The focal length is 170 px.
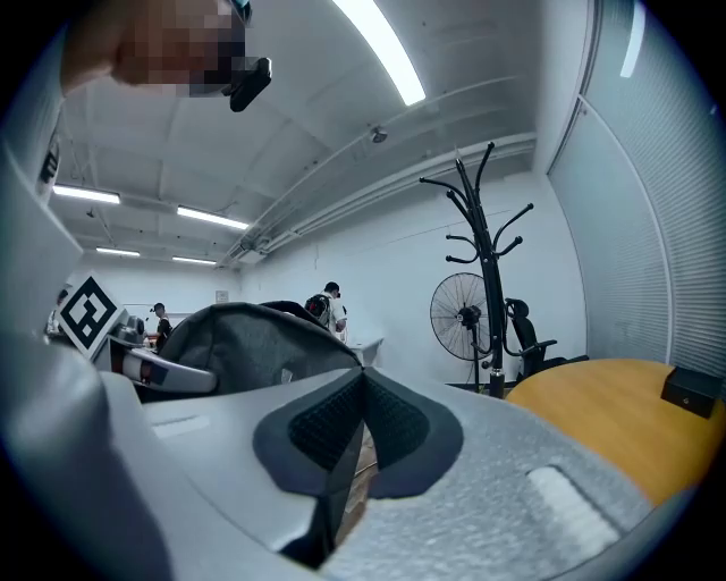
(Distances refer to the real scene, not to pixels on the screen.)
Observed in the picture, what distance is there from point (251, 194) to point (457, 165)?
11.261ft

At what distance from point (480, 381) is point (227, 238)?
17.948ft

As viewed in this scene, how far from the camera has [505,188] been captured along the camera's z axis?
5.184 ft

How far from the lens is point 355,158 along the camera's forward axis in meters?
2.12

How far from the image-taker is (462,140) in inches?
62.94

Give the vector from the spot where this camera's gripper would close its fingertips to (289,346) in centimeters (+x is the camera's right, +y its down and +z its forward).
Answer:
(-10.5, 4.2, 13.3)

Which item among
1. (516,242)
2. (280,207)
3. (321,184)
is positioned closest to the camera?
(516,242)

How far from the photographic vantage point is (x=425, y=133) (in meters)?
1.68

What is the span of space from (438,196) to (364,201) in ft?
3.29

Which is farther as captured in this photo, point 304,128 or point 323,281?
point 323,281

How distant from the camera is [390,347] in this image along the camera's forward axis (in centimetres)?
229.6

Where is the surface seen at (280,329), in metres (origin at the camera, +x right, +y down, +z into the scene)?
(-0.128, 0.070, 0.244)

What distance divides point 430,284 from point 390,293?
559 mm

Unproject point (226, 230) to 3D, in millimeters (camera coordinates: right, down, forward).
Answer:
(-3079, -1196, 3142)

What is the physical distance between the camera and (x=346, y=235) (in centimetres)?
283.5

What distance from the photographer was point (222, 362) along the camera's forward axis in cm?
17.0

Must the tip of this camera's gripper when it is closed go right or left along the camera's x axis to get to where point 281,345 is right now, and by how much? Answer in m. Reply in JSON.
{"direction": "left", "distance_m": 0.115}

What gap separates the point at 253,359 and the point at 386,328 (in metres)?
2.27

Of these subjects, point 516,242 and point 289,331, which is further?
point 516,242

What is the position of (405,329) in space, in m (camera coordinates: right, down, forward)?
(0.557, 0.605, 2.203)

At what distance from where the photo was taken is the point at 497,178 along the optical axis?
1.63m

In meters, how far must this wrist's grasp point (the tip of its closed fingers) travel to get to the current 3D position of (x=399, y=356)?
2.36

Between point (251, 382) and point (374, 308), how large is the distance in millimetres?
2319

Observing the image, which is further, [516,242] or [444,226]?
[444,226]

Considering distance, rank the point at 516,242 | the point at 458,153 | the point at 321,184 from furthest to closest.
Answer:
the point at 321,184, the point at 458,153, the point at 516,242

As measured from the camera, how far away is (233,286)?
180.19 inches

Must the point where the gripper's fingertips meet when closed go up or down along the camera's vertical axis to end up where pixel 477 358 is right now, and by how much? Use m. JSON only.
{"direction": "down", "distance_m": 0.576}
